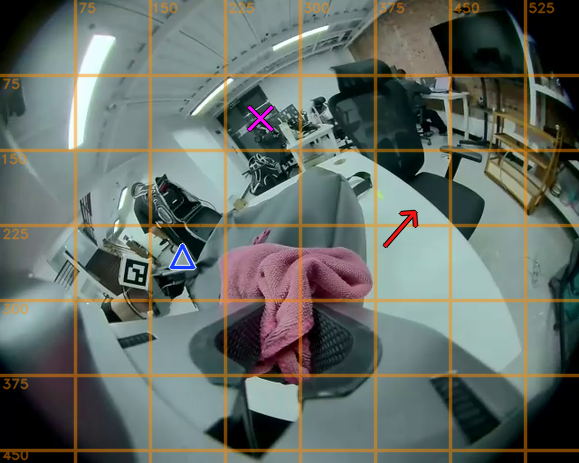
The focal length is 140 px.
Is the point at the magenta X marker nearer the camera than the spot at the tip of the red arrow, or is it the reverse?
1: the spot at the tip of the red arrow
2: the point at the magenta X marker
1: the spot at the tip of the red arrow

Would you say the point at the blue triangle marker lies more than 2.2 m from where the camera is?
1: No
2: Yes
2: Yes

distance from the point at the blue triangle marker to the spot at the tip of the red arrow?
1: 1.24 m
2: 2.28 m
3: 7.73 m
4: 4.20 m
4: 4.20 m

